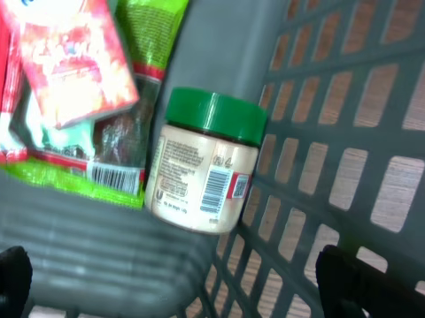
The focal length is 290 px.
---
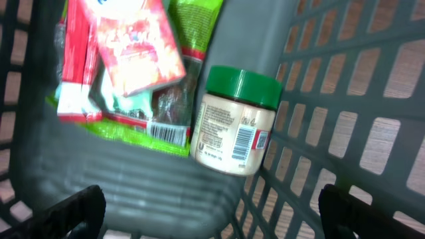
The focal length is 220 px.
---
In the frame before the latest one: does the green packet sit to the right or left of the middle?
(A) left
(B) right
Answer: (A) left
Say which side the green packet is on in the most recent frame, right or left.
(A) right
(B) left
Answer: (B) left
